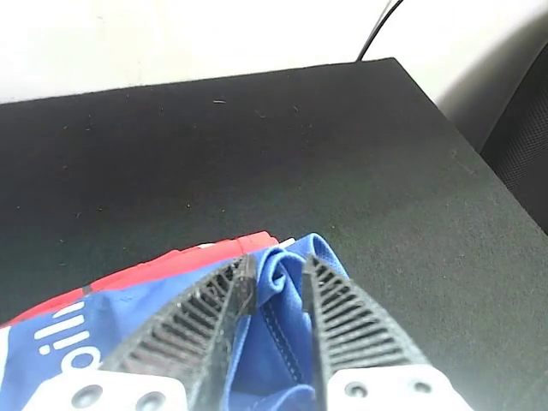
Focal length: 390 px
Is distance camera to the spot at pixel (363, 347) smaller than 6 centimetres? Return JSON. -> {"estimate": false}
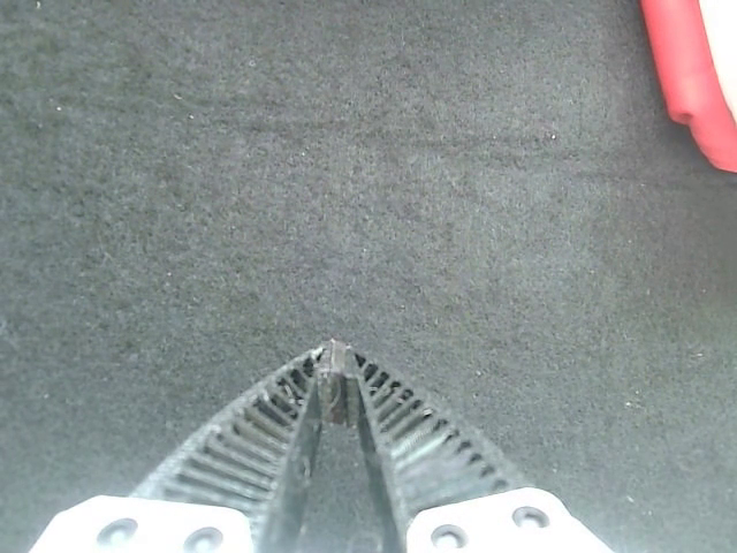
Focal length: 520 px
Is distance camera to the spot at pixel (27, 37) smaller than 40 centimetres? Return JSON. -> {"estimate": true}
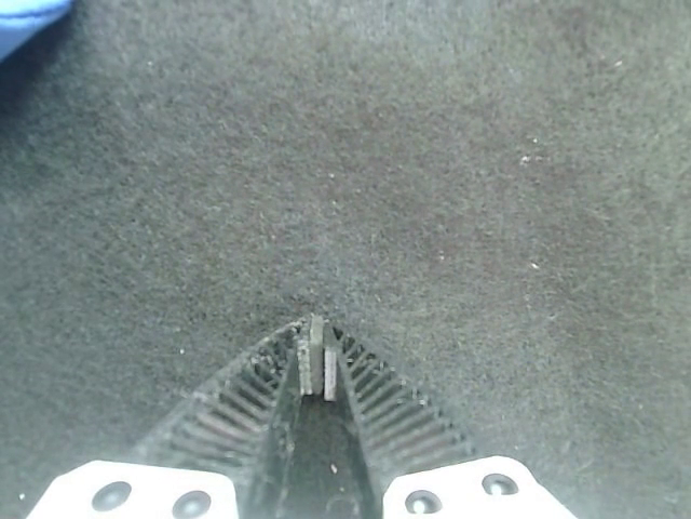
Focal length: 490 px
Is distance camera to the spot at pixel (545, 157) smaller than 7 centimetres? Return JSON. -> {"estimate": false}
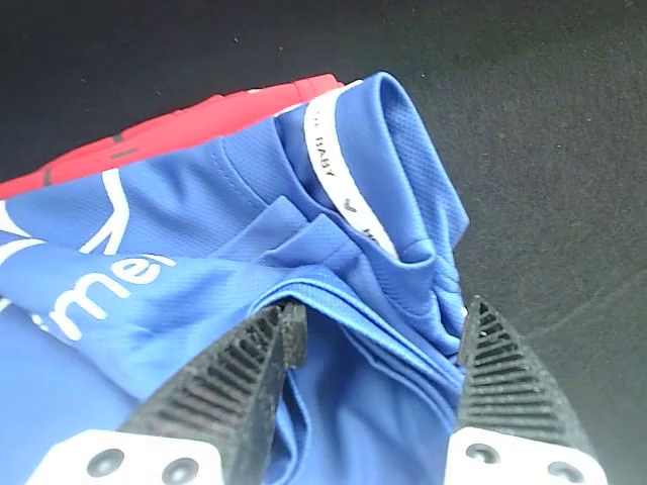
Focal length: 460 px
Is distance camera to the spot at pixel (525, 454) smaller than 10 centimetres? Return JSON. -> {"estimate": true}
